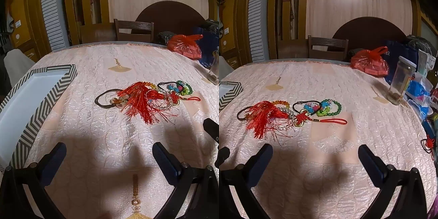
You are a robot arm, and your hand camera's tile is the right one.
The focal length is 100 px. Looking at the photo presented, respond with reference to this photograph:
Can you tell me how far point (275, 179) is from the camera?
0.393 feet

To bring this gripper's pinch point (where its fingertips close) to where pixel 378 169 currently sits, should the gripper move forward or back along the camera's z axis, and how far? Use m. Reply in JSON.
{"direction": "back", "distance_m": 0.062}

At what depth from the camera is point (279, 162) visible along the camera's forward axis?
0.144 m

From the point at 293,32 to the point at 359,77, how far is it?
3.210ft

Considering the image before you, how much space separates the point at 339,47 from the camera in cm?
95.4

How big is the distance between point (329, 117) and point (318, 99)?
0.075 meters

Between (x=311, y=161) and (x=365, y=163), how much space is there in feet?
0.339

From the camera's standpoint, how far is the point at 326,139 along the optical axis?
0.195 m

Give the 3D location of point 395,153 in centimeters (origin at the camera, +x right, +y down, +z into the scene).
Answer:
(15.7, 9.7, 18.4)

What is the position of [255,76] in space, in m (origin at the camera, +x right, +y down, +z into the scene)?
(-0.339, -0.164, 0.383)

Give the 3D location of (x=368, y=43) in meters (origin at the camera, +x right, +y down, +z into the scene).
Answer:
(0.479, -0.748, 0.940)

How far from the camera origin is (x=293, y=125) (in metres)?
0.210

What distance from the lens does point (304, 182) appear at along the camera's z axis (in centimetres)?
12.8

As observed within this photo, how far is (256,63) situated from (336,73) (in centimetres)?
57.5

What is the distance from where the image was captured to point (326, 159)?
164 millimetres

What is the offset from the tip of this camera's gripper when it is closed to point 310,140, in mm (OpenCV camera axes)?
(-18, 16, 62)

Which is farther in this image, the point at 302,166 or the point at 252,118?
the point at 252,118

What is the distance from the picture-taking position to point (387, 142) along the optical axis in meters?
0.206

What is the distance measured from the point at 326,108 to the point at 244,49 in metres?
1.334

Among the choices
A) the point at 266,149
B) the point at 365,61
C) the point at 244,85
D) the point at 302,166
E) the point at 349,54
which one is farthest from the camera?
the point at 349,54

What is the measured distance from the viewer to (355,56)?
1.781 ft

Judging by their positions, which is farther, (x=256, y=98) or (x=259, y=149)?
(x=256, y=98)

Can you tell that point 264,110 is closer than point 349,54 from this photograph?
Yes

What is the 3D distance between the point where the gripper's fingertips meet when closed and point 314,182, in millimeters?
70

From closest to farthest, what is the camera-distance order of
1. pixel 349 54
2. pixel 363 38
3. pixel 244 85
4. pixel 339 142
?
pixel 339 142
pixel 244 85
pixel 349 54
pixel 363 38

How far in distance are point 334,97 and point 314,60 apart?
409mm

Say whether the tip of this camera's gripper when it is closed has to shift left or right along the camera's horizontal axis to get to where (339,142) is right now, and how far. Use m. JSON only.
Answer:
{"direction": "right", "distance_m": 0.038}
